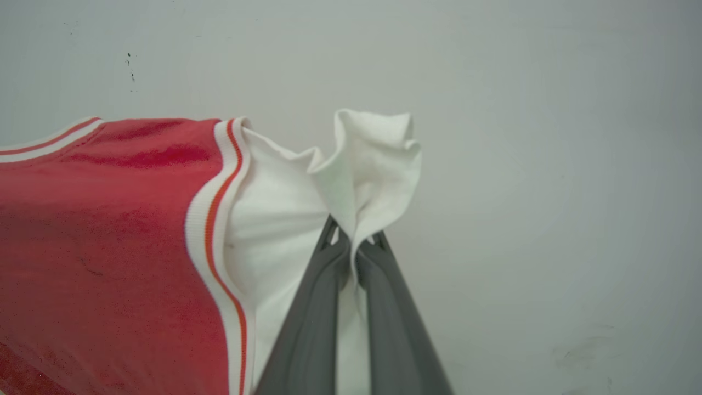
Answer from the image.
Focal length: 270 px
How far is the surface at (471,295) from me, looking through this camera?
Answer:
14.4 inches
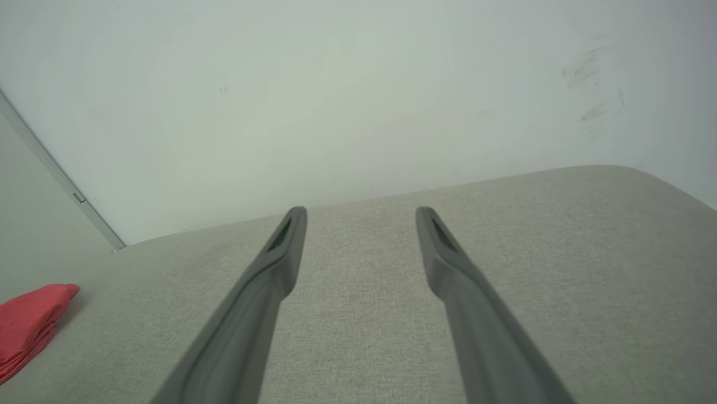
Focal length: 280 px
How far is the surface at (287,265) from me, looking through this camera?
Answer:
3.3 inches
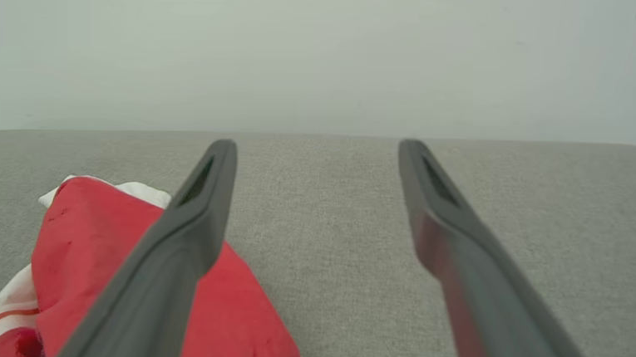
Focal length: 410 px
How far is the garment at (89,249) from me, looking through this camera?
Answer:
9.4 inches
